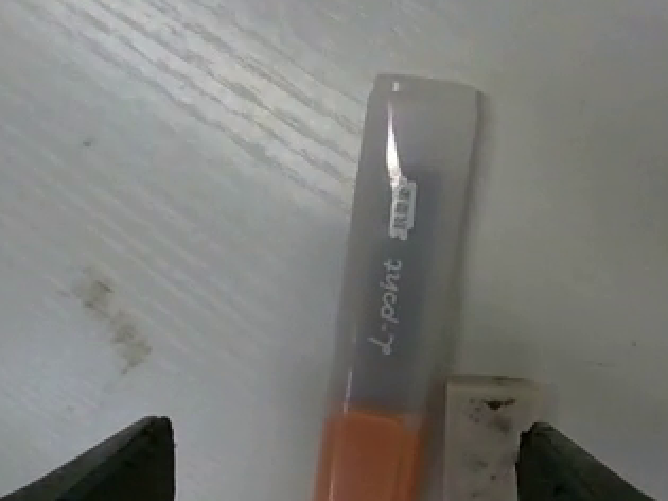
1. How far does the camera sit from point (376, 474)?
18 centimeters.
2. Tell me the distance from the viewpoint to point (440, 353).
19 centimeters.
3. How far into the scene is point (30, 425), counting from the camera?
21 centimeters.
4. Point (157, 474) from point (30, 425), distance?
9 centimeters.
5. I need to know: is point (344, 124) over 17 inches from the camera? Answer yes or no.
No.
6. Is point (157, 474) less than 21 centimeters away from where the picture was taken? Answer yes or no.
Yes.
